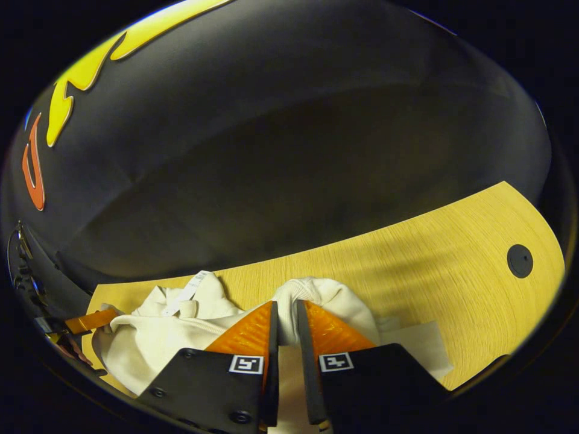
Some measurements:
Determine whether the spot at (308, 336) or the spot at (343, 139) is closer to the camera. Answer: The spot at (308, 336)
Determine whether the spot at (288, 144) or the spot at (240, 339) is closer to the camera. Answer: The spot at (240, 339)
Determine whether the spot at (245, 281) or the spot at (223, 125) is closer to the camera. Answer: The spot at (223, 125)
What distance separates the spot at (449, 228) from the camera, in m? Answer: 0.186 metres
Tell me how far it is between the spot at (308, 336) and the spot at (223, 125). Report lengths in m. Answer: 0.200 metres
